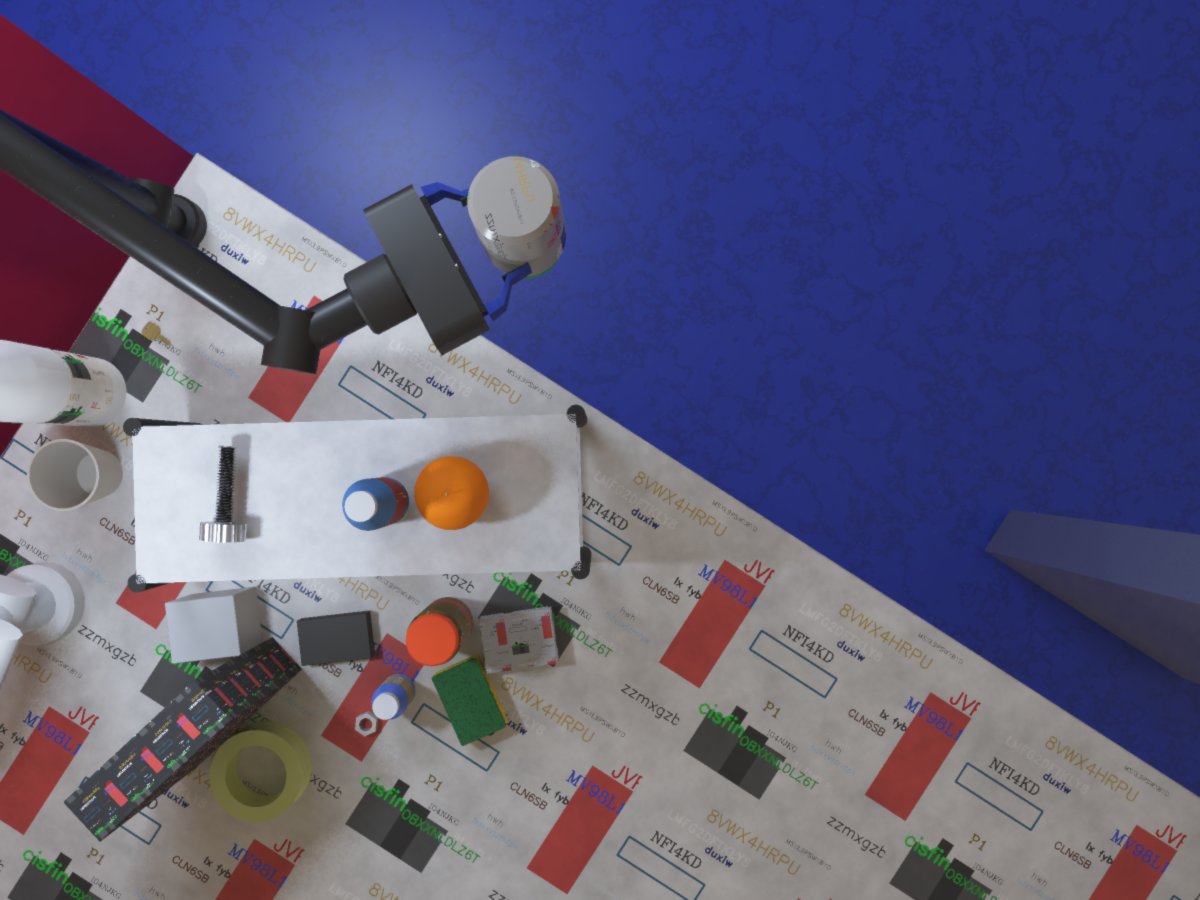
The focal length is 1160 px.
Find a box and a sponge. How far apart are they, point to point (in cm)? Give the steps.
Box: pixel (181, 737), depth ≈ 119.6 cm
Sponge: pixel (469, 700), depth ≈ 145.1 cm
Gap in the image plane ≈ 26.8 cm
Depth gap = 145.1 - 119.6 = 25.5 cm
Straight-line distance = sqrt(gap in the image plane^2 + depth gap^2) = sqrt(26.8^2 + 25.5^2) = 37.0 cm
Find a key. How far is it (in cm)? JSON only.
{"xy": [154, 333], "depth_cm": 148.2}
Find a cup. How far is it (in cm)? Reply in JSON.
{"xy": [72, 474], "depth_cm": 147.2}
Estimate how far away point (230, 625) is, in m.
1.391
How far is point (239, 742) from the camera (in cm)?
143.5
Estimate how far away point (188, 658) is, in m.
1.391
